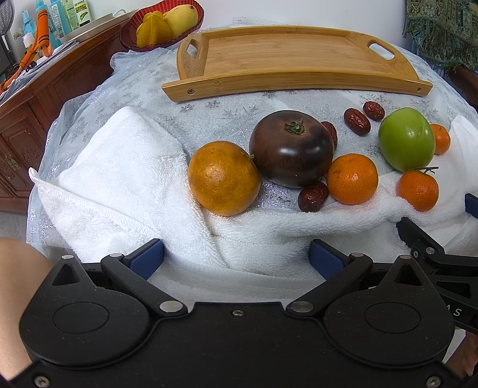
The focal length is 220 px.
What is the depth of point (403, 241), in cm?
13.1
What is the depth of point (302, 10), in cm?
52.6
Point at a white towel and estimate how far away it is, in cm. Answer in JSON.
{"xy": [125, 185], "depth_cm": 15.9}
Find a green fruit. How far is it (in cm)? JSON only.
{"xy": [406, 139], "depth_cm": 13.9}
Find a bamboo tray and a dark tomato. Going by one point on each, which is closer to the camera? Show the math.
Bamboo tray: at (287, 57), depth ≈ 28.6 cm
Dark tomato: at (291, 148), depth ≈ 14.5 cm
Depths: 14.5 < 28.6
Closer: dark tomato
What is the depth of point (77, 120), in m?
0.29
